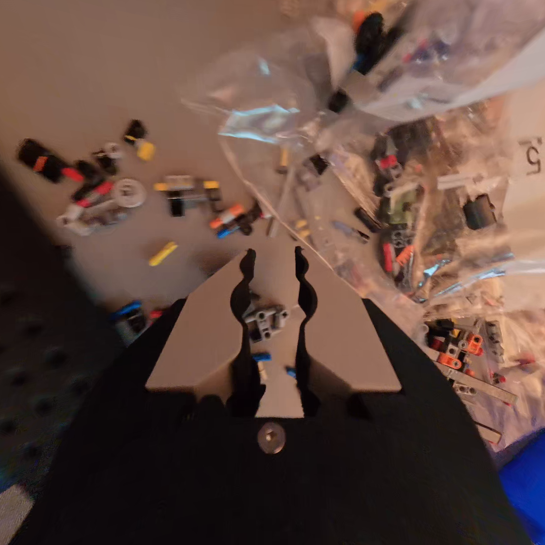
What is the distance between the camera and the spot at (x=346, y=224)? The spot at (x=346, y=224) appears at a camera distance of 19.2 centimetres.
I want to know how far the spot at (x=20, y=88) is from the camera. The range from the camera to the spot at (x=20, y=88) is 14.5 centimetres.
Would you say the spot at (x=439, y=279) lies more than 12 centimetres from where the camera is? yes
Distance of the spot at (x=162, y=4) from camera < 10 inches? yes
